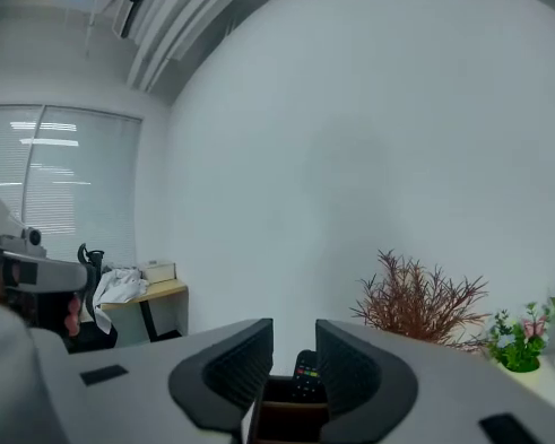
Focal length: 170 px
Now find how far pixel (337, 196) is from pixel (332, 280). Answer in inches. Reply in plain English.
The distance separating pixel (332, 280) and pixel (337, 196) is roughly 9 inches.
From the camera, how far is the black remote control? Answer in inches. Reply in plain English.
The depth of the black remote control is 7 inches.
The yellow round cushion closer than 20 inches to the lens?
There isn't a yellow round cushion in this view.
